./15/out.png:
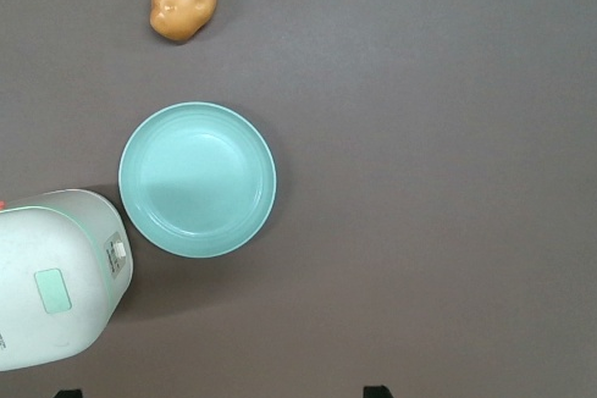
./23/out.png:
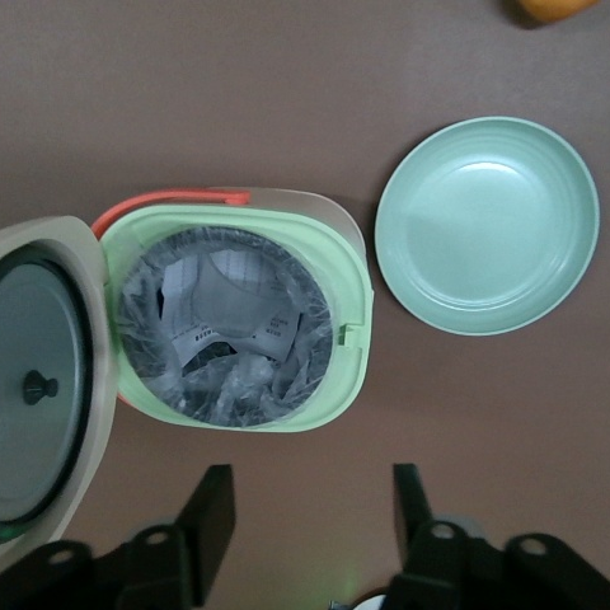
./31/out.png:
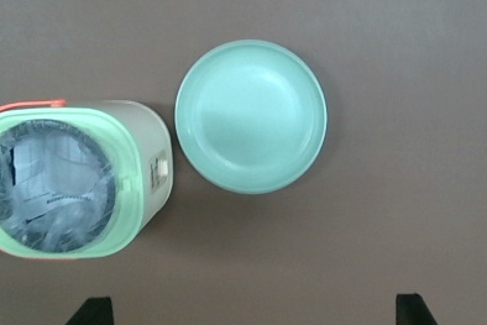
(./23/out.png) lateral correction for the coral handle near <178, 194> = Left
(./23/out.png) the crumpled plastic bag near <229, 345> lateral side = Left
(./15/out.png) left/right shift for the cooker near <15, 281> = 229mm left
